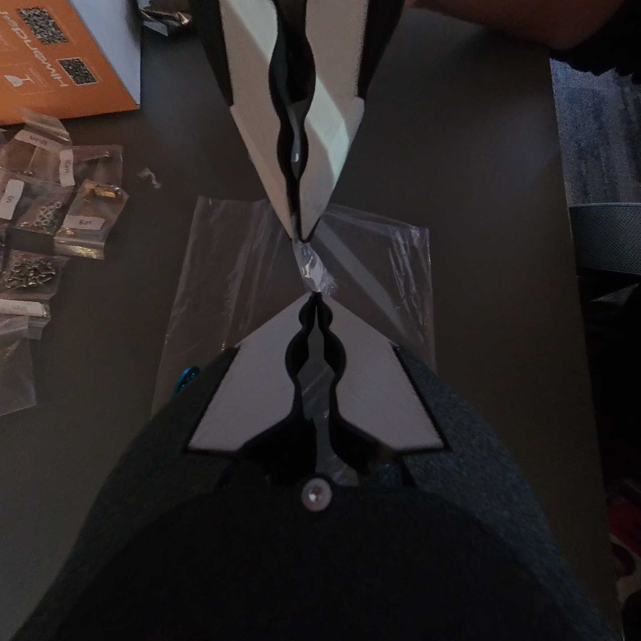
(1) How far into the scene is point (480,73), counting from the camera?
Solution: 237 mm
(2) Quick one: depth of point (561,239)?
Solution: 197 mm
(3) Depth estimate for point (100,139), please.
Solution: 215 mm
